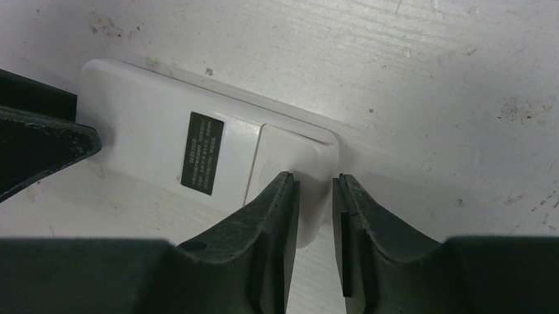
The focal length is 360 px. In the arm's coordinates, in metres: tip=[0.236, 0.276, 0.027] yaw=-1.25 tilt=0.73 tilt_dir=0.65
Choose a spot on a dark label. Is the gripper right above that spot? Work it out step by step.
Dark label: at (205, 134)
Where the gripper would land: (318, 175)
Offset right in the image: about -0.054 m
Offset up in the image: about 0.015 m
Image right, in the arm's axes = (cos(yaw), sin(yaw)) = (cos(-1.25), sin(-1.25)) = (0.315, -0.949)
Image up, in the arm's axes = (-sin(yaw), cos(yaw)) = (0.949, 0.315)
Move = offset right * image right + offset up * image up = -0.054 * (0.315, -0.949) + 0.015 * (0.949, 0.315) = (-0.003, 0.056) m
New position = tip + move = (0.236, 0.276) + (-0.003, 0.056) = (0.233, 0.332) m
Length of the move = sqrt((-0.003)^2 + 0.056^2) = 0.056 m
Lined up (within 0.02 m)? 0.056 >= 0.02, so no
